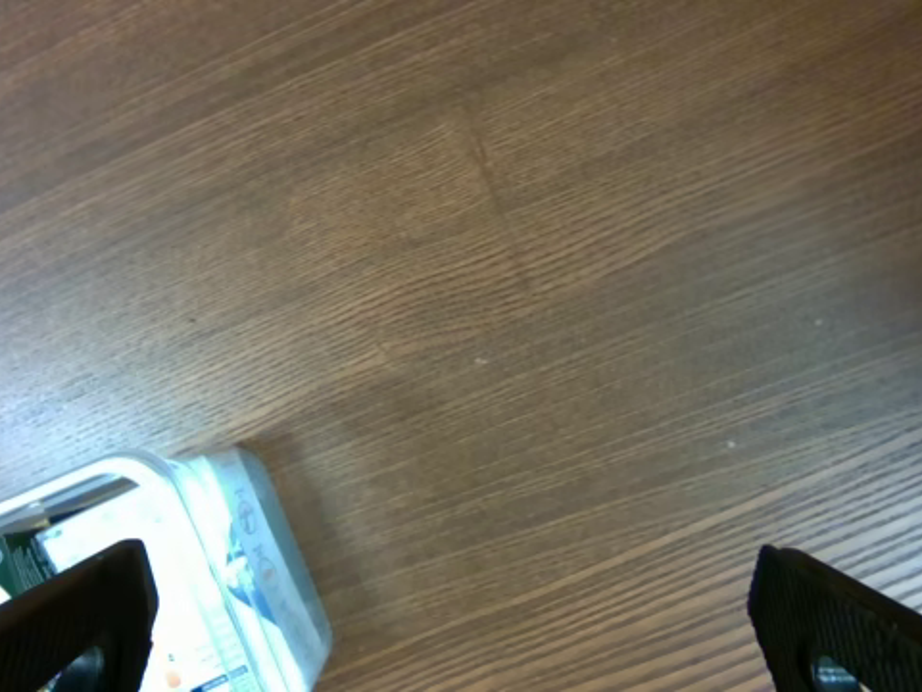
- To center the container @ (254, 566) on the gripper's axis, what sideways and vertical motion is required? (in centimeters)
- left by 9.1 cm; down by 12.2 cm
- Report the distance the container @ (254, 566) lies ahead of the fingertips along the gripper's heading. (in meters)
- about 0.126 m
